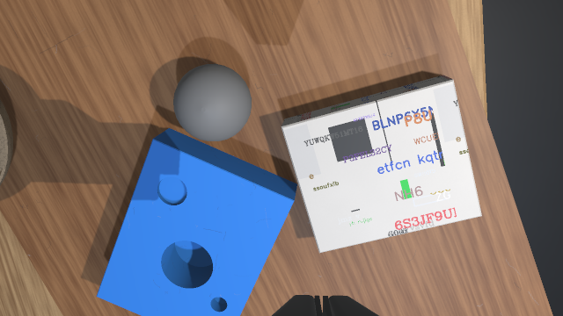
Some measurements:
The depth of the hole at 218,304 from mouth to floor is 9 millimetres.
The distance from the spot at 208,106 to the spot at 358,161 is 87 millimetres.
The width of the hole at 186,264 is 32 millimetres.
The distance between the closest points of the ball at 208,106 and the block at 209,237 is 9 millimetres.
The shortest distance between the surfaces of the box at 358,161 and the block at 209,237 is 4 millimetres.
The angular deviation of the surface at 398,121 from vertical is 90°.
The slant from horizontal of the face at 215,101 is 21°.
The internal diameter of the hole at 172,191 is 17 millimetres.
